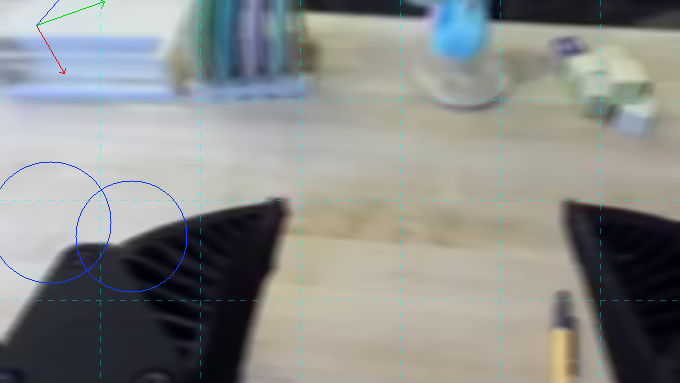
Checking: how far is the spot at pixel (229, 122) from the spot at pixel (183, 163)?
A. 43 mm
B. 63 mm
B
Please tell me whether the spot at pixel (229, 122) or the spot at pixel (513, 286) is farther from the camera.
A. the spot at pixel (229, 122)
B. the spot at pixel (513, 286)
A
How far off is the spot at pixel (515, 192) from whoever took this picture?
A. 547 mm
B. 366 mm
A
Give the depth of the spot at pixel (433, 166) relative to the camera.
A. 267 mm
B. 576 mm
B
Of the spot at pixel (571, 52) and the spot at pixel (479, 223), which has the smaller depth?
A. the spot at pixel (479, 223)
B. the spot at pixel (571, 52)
A
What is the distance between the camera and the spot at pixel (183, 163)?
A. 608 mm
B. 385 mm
A
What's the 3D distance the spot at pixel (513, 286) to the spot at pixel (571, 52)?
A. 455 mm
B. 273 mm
B
